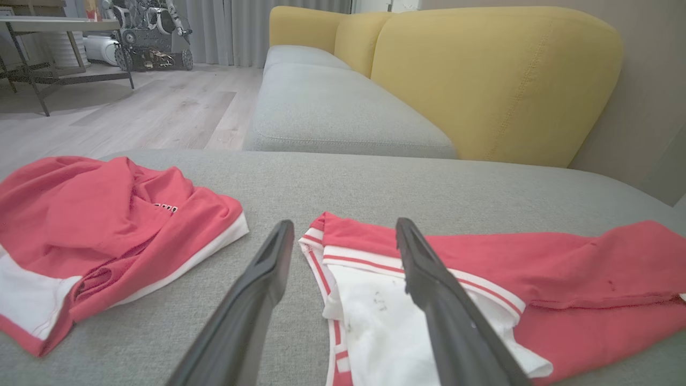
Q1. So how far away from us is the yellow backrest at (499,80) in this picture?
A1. 626 mm

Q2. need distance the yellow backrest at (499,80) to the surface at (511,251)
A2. 561 mm

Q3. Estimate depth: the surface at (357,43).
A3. 1728 mm

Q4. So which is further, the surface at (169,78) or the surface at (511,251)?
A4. the surface at (169,78)

